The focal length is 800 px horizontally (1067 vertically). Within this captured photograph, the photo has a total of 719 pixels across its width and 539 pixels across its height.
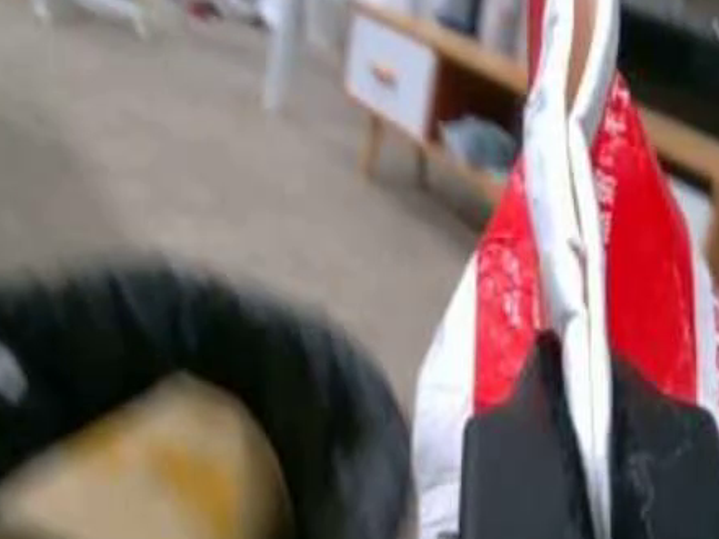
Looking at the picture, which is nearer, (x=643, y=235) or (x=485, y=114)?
(x=643, y=235)

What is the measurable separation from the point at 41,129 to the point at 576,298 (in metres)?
2.150

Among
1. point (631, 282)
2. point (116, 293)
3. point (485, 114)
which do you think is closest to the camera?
point (631, 282)

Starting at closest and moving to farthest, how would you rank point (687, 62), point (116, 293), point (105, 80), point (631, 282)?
1. point (631, 282)
2. point (116, 293)
3. point (687, 62)
4. point (105, 80)

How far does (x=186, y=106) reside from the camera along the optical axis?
265.4cm

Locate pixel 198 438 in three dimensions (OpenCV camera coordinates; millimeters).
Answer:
(-64, 52, 333)

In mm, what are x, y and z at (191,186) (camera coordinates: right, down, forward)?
(-383, -140, 2007)

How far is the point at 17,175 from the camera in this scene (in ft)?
5.909

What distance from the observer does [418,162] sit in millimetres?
2760

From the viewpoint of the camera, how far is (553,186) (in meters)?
0.129

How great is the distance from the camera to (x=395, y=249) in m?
1.930

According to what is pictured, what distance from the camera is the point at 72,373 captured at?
37.0 centimetres

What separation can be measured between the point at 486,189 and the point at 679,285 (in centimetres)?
182.8

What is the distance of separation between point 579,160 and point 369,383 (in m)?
0.182

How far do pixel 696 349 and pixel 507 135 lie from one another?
1984 mm

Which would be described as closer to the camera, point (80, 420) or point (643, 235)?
point (643, 235)

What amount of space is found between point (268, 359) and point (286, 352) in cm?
1.0

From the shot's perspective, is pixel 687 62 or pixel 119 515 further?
pixel 687 62

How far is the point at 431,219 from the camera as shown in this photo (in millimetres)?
2237

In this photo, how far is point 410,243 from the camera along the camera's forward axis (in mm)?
2001

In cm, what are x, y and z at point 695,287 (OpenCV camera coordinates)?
(6.5, 0.2, 14.8)

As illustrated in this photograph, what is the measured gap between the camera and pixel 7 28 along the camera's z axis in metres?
2.998

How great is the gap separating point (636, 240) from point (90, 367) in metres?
0.281
